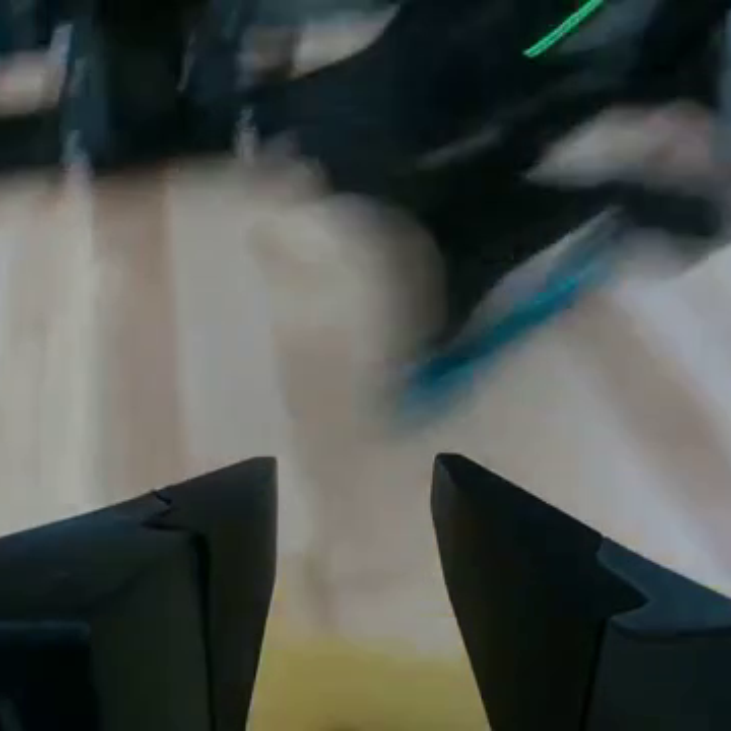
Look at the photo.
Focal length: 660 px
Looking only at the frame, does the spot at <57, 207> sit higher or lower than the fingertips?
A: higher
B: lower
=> A
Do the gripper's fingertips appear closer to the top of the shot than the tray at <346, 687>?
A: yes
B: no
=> A
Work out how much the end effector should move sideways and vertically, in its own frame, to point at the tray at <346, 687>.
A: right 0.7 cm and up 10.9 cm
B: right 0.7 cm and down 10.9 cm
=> B
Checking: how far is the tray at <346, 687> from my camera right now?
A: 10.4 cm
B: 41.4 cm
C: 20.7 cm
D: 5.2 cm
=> C
